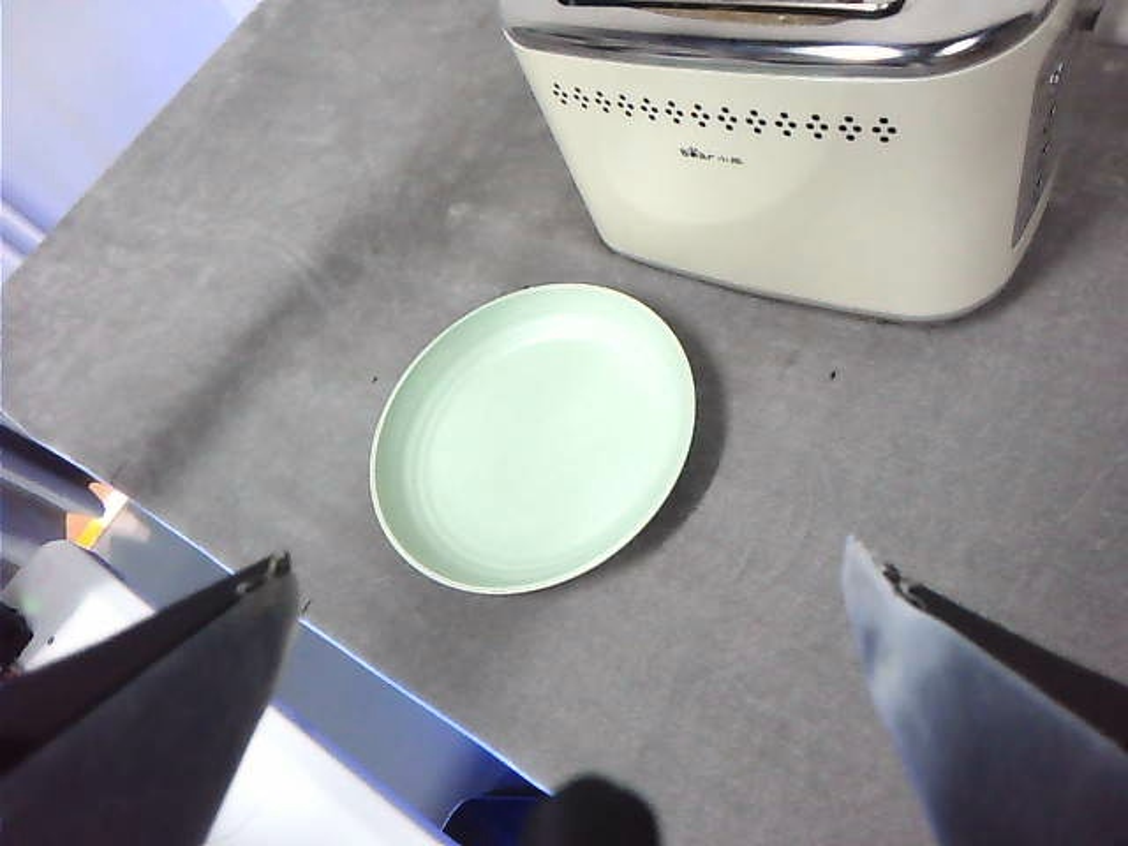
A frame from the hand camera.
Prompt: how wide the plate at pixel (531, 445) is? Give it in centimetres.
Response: 19.6 cm

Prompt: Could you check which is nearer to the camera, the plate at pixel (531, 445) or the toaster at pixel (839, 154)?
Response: The toaster

